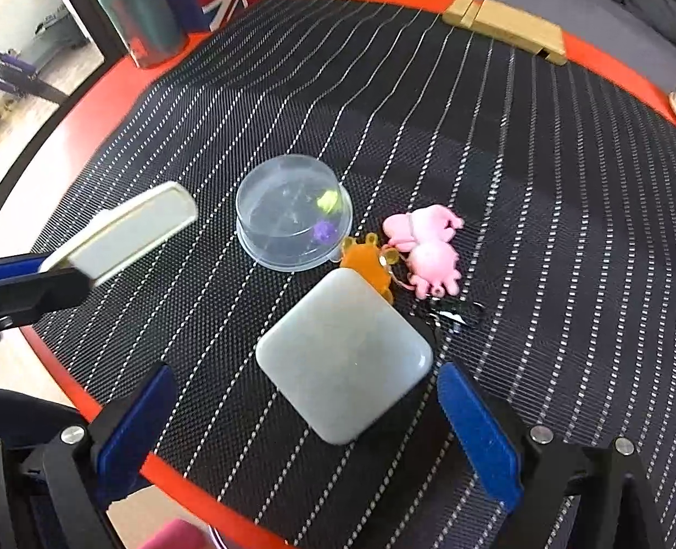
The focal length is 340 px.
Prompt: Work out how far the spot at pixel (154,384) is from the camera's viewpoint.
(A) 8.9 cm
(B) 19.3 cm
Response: A

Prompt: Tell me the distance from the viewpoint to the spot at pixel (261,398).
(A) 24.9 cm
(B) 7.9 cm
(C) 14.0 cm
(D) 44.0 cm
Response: C

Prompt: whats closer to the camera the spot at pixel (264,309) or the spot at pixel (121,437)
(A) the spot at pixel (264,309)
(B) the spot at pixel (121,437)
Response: B

